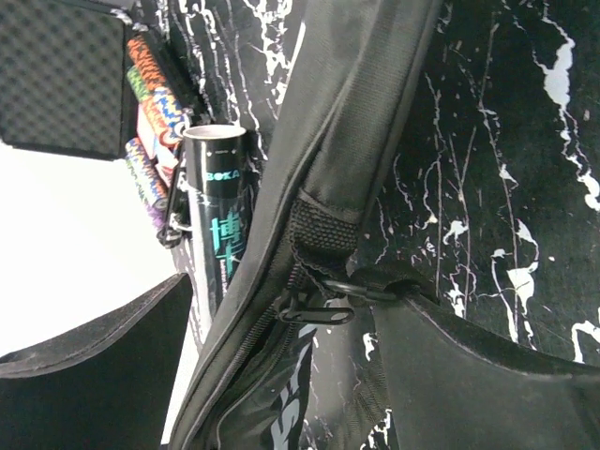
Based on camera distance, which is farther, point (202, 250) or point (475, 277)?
point (202, 250)

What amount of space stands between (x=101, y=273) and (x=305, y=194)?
2.453 feet

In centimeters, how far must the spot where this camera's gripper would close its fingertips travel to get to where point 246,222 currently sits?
32.5

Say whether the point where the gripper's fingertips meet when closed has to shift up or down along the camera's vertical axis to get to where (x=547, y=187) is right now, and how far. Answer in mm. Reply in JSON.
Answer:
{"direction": "up", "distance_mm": 41}

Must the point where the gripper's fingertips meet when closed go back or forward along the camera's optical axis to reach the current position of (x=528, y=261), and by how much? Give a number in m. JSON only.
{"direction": "forward", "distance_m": 0.079}

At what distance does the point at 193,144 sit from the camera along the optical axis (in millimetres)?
416

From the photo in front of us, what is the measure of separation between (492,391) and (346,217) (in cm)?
8.5

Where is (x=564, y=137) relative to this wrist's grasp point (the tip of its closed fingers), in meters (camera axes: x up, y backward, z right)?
(0.064, -0.051, 0.135)

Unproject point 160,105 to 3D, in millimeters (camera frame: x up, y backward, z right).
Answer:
(156, -522, -182)

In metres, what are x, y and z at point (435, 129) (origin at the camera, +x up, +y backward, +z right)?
(0.059, -0.256, 0.084)

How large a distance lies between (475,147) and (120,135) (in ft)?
2.196

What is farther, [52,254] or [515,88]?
[52,254]

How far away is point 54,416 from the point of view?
2.32 inches

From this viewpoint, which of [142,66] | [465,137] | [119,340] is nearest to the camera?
[119,340]

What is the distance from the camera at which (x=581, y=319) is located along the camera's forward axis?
21.2 cm

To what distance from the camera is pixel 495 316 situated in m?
0.253

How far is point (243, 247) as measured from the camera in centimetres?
47.2

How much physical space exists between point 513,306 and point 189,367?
2.470 ft

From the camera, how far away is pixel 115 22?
0.572 m

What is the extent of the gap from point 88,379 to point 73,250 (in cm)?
78.2

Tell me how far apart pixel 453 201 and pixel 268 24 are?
236 mm

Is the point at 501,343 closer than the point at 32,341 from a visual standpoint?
Yes

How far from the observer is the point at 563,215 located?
20.8cm

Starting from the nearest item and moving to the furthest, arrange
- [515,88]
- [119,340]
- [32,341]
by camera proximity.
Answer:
1. [119,340]
2. [515,88]
3. [32,341]

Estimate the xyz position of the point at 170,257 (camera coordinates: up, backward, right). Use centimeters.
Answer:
(-6.7, -82.7, -26.9)

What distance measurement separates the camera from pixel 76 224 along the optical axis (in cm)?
75.2

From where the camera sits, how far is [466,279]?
0.263 metres
